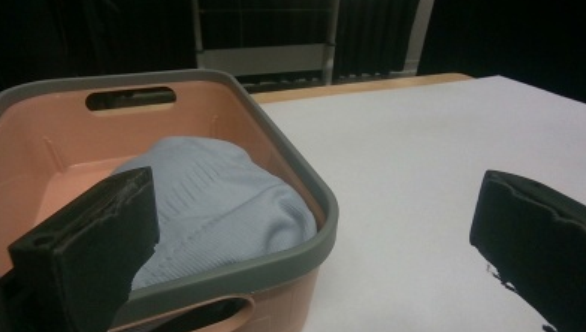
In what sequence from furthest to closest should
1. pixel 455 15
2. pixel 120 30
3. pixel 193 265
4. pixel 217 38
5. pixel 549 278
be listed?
1. pixel 217 38
2. pixel 120 30
3. pixel 455 15
4. pixel 193 265
5. pixel 549 278

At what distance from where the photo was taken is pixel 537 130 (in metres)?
0.459

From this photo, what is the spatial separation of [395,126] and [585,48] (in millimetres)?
793

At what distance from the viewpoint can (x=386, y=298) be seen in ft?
0.715

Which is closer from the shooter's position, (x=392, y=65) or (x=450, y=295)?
(x=450, y=295)

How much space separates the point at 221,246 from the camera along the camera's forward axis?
13.9 centimetres

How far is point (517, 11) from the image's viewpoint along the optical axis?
1058mm

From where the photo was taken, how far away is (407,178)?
1.120 feet

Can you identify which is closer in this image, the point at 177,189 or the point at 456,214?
the point at 177,189

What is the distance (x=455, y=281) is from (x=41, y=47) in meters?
1.472

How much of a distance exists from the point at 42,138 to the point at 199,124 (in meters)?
0.146

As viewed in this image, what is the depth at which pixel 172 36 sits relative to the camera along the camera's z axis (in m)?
1.614

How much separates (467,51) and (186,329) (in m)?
1.468

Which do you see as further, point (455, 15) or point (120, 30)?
point (120, 30)

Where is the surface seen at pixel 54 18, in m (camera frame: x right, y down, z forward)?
(-0.866, -0.535, 1.150)

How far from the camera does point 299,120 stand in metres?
0.454

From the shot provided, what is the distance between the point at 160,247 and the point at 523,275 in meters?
0.127

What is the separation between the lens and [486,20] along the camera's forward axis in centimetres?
118.7

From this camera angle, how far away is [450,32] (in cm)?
137.7

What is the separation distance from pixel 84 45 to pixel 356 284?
1.533 metres

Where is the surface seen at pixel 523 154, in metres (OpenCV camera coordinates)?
(0.281, -0.014, 0.400)

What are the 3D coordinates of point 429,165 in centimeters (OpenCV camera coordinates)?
(15.3, -0.1, 36.7)

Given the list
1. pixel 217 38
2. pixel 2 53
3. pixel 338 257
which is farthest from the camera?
pixel 217 38
